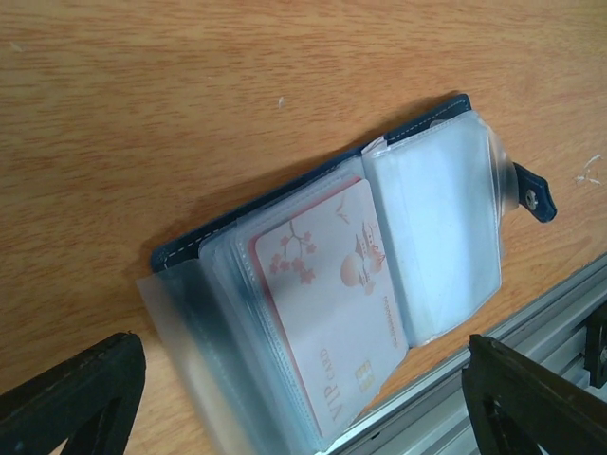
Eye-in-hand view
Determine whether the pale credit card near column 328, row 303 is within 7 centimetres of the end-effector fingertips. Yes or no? yes
